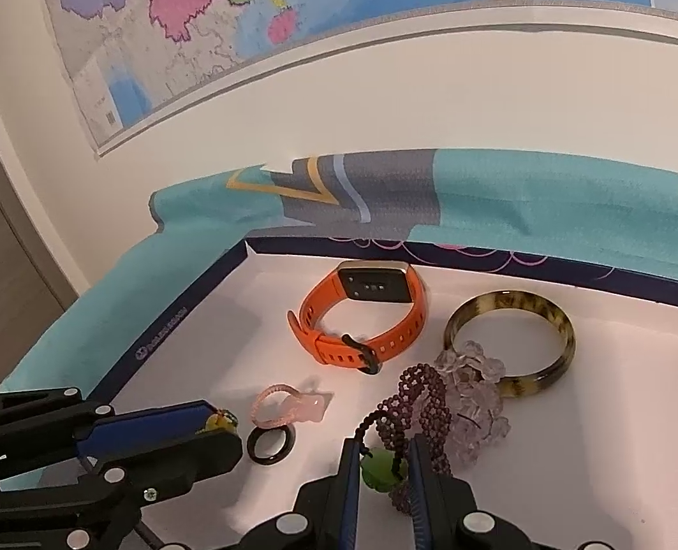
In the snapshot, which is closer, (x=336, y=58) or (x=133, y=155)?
(x=336, y=58)

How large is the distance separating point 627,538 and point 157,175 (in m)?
0.637

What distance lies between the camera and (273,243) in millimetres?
274

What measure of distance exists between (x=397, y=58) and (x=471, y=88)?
0.060 m

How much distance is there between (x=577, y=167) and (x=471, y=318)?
13.8 cm

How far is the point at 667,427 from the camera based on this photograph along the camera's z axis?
105 mm

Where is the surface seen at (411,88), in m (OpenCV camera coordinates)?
(0.051, -0.145, 0.273)

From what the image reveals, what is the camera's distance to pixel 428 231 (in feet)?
0.960

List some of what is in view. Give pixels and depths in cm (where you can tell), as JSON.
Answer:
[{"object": "orange watch", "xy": [367, 313], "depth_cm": 21.6}, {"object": "pink ring", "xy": [284, 405]}, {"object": "tortoiseshell bangle", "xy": [509, 347]}, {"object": "green pendant", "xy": [380, 472], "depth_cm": 11.8}, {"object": "black ring", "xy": [270, 445]}]

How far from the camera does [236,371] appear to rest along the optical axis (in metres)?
0.211

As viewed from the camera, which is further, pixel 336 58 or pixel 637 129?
pixel 336 58

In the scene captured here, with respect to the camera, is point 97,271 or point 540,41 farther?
point 97,271

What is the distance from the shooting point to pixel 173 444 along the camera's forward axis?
114mm

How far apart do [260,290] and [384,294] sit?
0.327ft

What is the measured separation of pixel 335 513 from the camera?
3.02 inches

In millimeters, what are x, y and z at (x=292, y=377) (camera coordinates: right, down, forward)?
(-24, 52, 193)

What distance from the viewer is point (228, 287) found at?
10.76 inches

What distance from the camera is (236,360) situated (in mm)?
219
